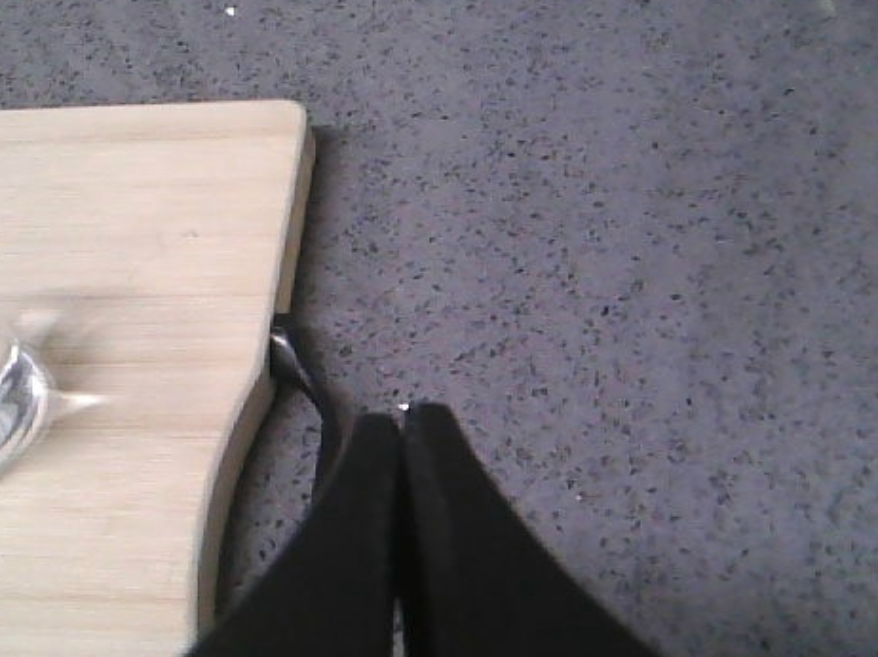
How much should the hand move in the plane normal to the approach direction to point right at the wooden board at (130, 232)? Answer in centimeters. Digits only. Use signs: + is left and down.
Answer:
7.9, 2.6
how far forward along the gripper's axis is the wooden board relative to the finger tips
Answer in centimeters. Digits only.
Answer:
15.7
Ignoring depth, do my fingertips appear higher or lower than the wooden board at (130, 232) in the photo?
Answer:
lower
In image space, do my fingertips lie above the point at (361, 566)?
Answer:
yes
